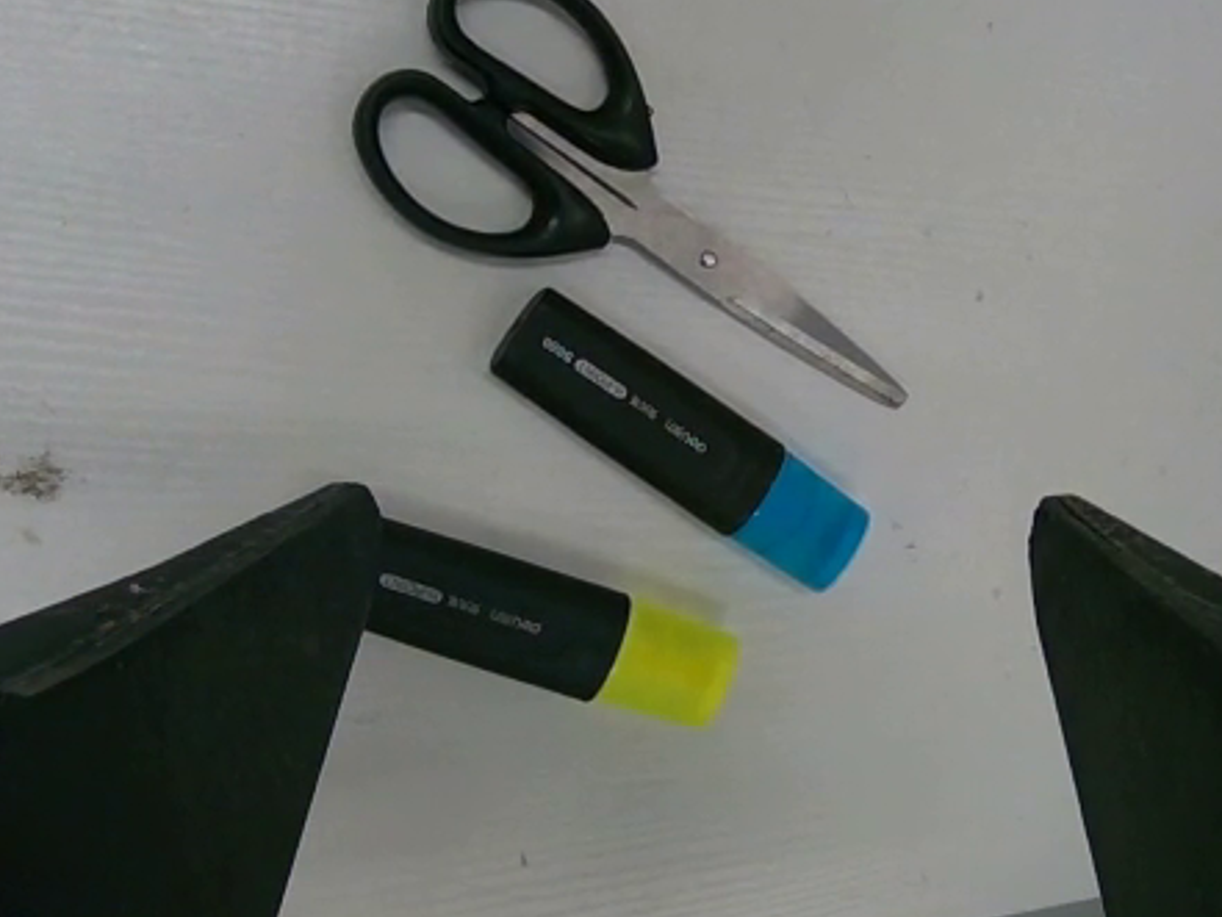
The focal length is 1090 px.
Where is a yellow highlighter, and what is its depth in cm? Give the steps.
Location: (541, 627)
Edge pixels: (533, 682), (566, 577)
Span in pixels = sqrt((566 - 533)**2 + (682 - 577)**2) = 110 px
Actual span ~ 2.6 cm
Depth = focal length * actual span / span in pixels = 1090 * 2.6 / 110 = 25.8 cm
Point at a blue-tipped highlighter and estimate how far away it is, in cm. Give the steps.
Location: (566, 358)
Edge pixels: (652, 486), (713, 396)
Span in pixels = sqrt((713 - 652)**2 + (486 - 396)**2) = 109 px
Actual span ~ 2.6 cm
Depth = focal length * actual span / span in pixels = 1090 * 2.6 / 109 = 26.0 cm
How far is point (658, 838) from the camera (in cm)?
28.6
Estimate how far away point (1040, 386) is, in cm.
32.1
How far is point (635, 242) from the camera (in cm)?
26.3
